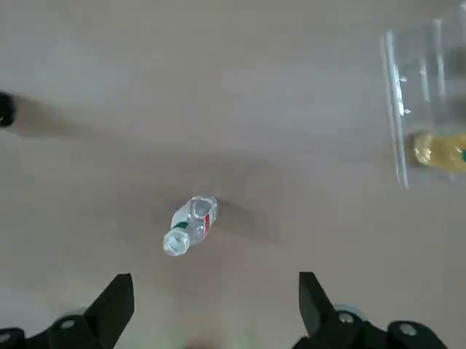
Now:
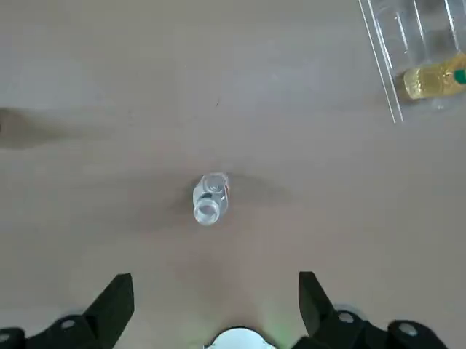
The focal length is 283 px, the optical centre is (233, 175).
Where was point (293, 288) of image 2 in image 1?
[262, 324]
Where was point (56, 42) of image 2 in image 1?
[77, 42]
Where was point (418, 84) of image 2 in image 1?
[428, 151]
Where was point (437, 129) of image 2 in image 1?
[443, 198]
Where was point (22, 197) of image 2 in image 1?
[24, 180]
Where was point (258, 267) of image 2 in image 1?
[230, 296]
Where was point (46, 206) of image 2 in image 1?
[44, 193]
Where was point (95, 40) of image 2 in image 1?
[113, 46]
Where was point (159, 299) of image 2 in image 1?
hidden
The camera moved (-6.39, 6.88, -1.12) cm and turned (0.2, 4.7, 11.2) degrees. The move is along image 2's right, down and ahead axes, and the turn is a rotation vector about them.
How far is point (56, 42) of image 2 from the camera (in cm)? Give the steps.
Same point in image 1: (77, 42)
Lens distortion: small
With the camera's turn undone = (77, 42) rotated by (-0.2, -4.7, -11.2) degrees = (21, 73)
Disparity in x = 21 − 56 = -35 px
Pixels from centre = 21 − 233 = -212 px
Depth = (focal length × move right − pixels from centre × move ahead) ÷ disparity = (283 × (-6.39) − (-212) × (-1.12)) ÷ (-35) = (-1808.37 − 237.44) ÷ (-35) = -2045.81 ÷ (-35) = 58.5 cm
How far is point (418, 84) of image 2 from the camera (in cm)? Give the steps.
Same point in image 1: (428, 151)
Lens distortion: small
With the camera's turn undone = (428, 151) rotated by (-0.2, -4.7, -11.2) degrees = (388, 120)
Disparity in y = 120 − 84 = 36 px
Pixels from centre = 120 − 175 = -55 px
Depth = (focal length × move down − pixels from centre × move ahead) ÷ disparity = (283 × 6.88 − (-55) × (-1.12)) ÷ 36 = (1947.04 − 61.6) ÷ 36 = 1885.44 ÷ 36 = 52.4 cm
